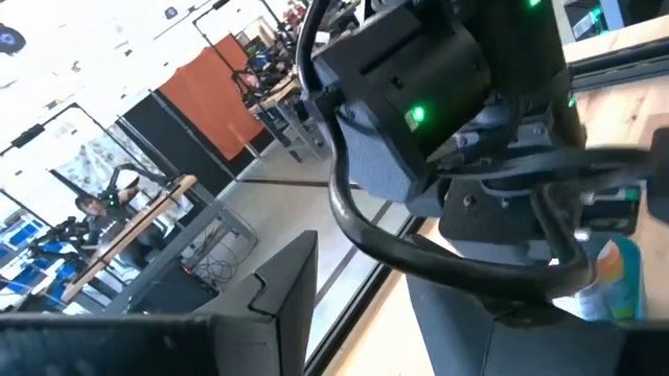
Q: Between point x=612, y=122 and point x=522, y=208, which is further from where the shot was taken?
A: Point x=612, y=122
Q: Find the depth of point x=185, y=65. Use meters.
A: 4.29 m
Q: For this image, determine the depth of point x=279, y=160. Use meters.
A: 4.80 m
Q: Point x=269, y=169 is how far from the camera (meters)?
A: 4.77 m
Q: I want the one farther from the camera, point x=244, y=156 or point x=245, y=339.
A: Point x=244, y=156
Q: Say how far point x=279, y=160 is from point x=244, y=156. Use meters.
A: 0.55 m
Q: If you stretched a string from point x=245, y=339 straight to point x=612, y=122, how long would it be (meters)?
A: 0.59 m
